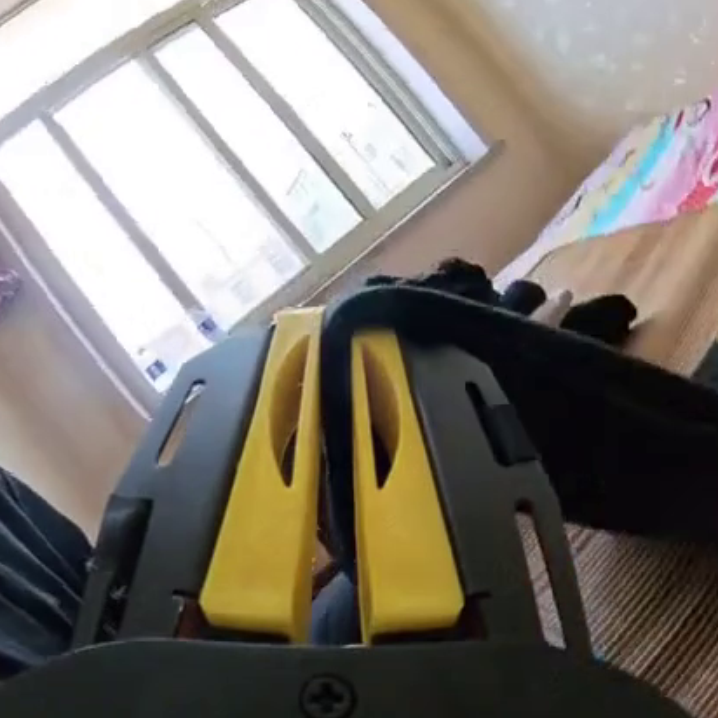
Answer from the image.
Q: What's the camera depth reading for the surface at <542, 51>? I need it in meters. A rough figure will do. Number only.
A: 1.5
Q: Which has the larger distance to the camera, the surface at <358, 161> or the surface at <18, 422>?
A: surface at <358, 161>
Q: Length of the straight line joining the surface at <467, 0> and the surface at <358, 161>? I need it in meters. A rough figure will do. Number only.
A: 0.8
